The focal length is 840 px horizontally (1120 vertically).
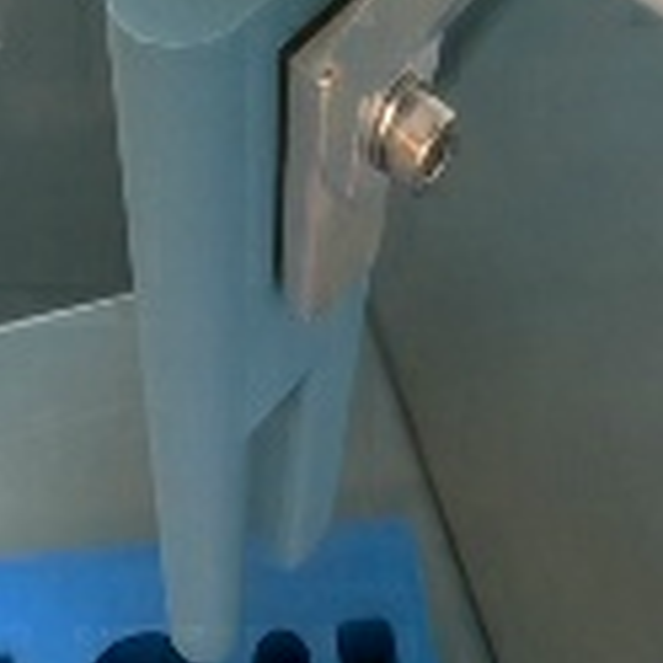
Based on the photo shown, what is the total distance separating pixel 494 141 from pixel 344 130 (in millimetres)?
318

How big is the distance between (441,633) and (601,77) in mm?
201

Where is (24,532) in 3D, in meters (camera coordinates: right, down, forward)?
(-0.144, 0.071, 0.375)

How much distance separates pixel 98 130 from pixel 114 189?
0.089 feet

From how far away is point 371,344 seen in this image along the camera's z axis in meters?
0.454

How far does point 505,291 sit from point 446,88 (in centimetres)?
9.8

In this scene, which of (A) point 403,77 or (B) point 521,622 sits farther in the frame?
(B) point 521,622

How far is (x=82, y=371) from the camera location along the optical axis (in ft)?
1.383

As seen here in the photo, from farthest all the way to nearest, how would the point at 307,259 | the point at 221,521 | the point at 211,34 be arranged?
the point at 221,521 > the point at 307,259 > the point at 211,34

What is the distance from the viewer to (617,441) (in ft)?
1.169

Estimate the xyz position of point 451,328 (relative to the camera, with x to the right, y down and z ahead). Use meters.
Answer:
(0.058, -0.001, 0.420)

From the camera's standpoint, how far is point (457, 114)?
1.463ft

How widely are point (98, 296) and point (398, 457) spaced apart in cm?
17.2

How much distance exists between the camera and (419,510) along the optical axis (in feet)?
1.338

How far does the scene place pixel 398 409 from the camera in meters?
0.435

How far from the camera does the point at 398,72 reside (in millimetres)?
123

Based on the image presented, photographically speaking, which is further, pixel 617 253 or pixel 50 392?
pixel 50 392

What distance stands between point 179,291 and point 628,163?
292mm

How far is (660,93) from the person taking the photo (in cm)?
37.4

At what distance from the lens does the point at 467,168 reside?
1.422 feet

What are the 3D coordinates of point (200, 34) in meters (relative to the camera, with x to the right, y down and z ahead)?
(-0.017, -0.028, 0.106)

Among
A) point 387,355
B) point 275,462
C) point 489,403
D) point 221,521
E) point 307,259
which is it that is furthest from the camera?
point 387,355

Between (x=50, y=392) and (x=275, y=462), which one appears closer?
(x=275, y=462)
